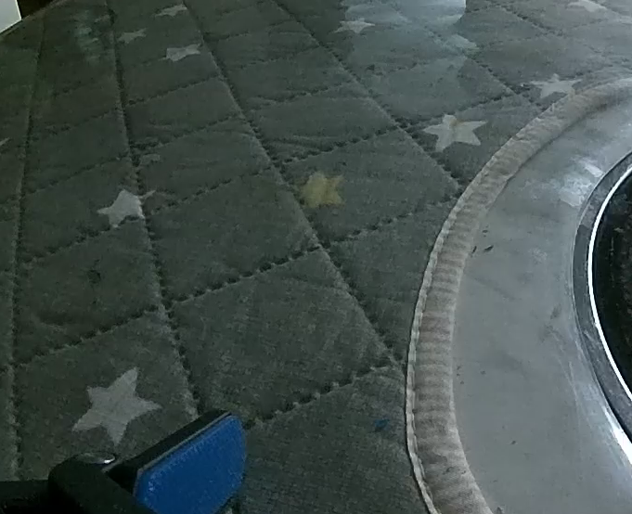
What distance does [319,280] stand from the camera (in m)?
0.201

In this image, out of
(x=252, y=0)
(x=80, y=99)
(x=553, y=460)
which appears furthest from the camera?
(x=252, y=0)

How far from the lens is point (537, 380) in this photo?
0.534ft

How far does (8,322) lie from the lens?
0.687 ft

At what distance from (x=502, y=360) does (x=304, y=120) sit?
149 mm

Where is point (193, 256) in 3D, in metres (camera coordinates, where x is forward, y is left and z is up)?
(0.219, 0.039, 0.000)

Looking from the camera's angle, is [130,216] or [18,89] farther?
[18,89]

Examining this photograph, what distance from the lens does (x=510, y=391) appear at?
16.1 cm

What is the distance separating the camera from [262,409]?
16.6cm

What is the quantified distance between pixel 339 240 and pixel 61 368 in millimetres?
93

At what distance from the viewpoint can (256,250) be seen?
0.216m

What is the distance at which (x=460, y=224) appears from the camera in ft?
0.696

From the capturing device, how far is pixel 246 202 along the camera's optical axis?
0.785 feet

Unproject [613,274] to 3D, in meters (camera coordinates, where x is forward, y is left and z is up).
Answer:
(0.189, -0.086, -0.005)

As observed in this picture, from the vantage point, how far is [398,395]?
163 mm

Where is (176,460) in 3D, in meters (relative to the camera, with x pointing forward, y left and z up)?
(0.113, 0.025, -0.034)

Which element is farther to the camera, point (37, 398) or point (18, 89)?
point (18, 89)

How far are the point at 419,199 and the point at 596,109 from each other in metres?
0.095

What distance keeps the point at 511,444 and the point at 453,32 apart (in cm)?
25.0

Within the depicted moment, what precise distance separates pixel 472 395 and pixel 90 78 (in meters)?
0.295

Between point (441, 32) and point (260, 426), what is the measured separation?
250 millimetres

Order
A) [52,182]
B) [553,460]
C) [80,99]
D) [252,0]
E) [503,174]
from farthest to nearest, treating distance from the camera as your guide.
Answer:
[252,0] → [80,99] → [52,182] → [503,174] → [553,460]

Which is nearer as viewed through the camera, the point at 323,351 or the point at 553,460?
the point at 553,460
